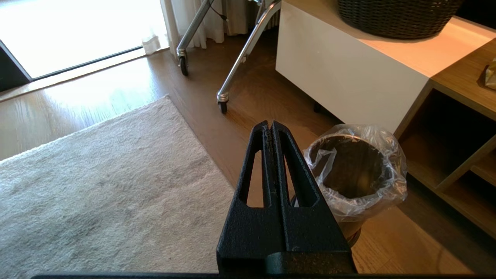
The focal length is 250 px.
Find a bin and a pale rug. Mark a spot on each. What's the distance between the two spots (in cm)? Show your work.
Bin: at (355, 170), depth ≈ 69.1 cm
Pale rug: at (108, 186), depth ≈ 90.3 cm
Offset in the image plane ≈ 80.3 cm
Depth offset = 90.3 − 69.1 = 21.2 cm
Distance = √(offset in the image plane² + depth offset²) = √(80.3² + 21.2²) = 83.1 cm
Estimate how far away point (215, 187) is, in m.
0.899
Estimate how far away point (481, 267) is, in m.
0.727
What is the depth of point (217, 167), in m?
0.960
